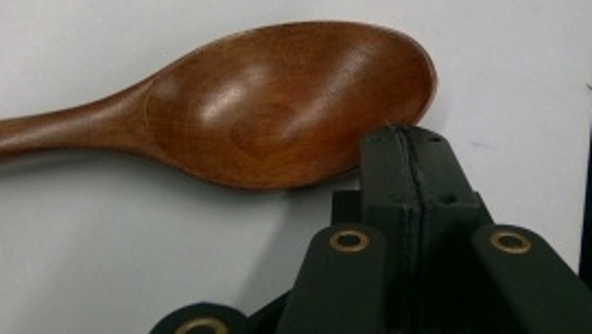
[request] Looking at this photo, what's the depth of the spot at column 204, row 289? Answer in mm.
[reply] 107 mm.
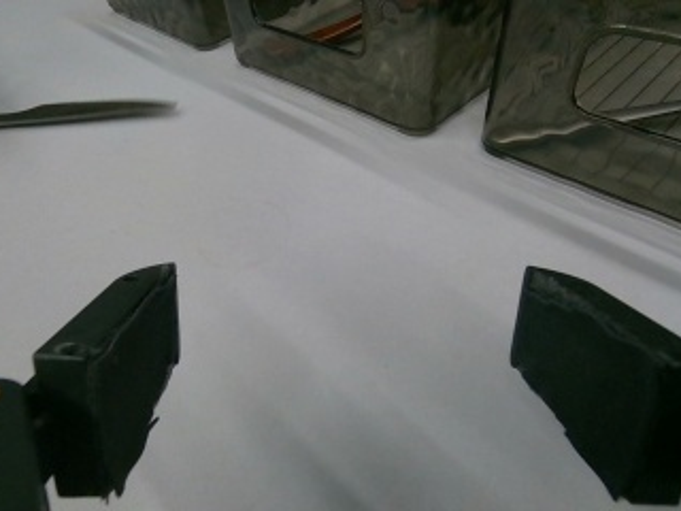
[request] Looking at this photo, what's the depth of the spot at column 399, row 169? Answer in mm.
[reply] 210 mm.
